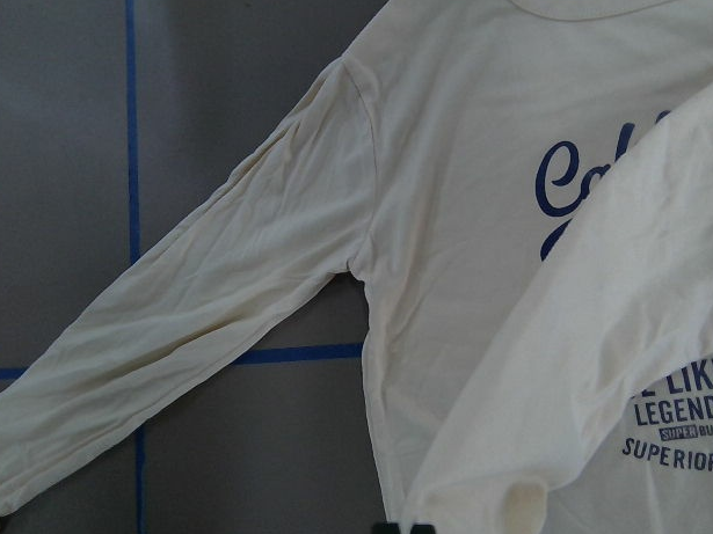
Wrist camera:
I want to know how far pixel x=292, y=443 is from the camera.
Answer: 38.7 centimetres
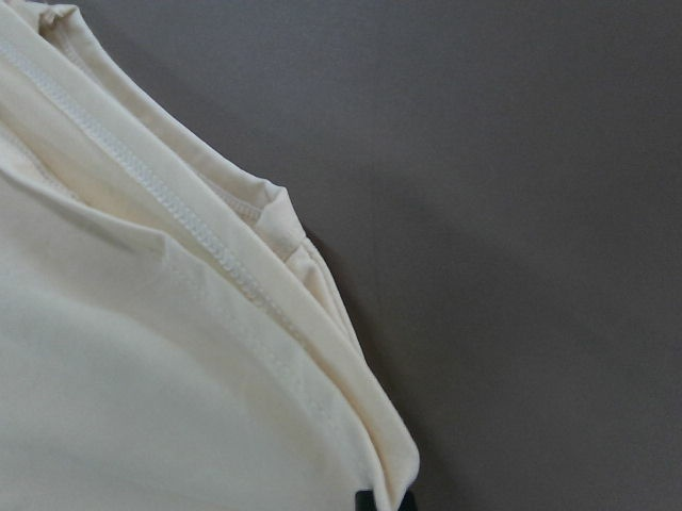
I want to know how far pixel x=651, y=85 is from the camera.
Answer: 19.1 centimetres
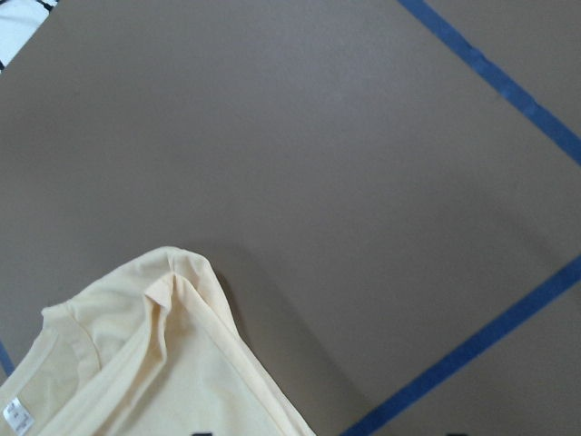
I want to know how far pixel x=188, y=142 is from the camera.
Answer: 29.9 centimetres
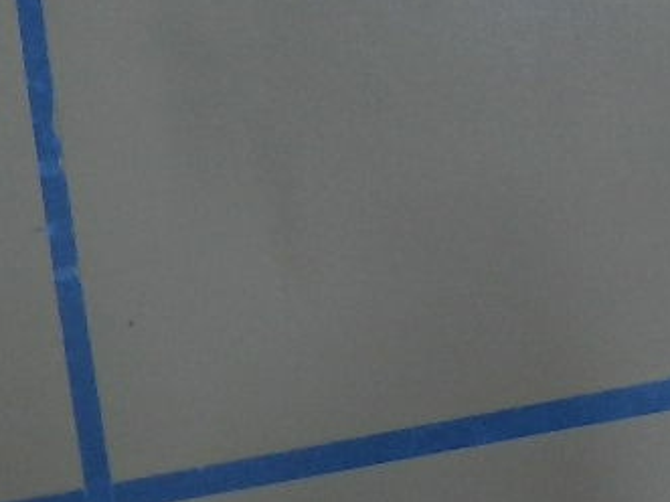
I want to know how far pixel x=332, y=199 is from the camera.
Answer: 32.1 centimetres
